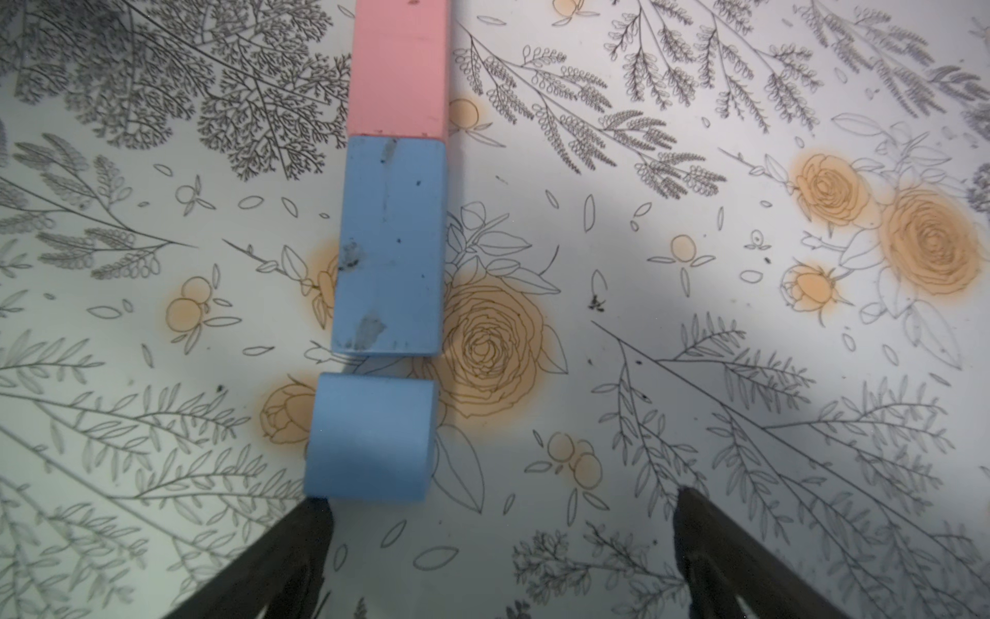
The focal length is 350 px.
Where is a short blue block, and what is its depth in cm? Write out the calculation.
Pixel: (369, 439)
Endpoints: (310, 433), (432, 443)
Size in the image = sqrt((432 - 310)^2 + (443 - 433)^2) = 122 px
Real size ≈ 3.2 cm
Distance from the camera = focal length * real size / size in the image = 350 * 3.2 / 122 = 9.2 cm
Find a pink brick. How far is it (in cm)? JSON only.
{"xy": [398, 70], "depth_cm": 11.2}
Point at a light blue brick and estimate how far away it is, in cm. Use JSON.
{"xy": [388, 246], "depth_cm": 10.2}
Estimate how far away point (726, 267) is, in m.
0.126
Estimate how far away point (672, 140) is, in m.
0.134
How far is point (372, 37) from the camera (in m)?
0.114
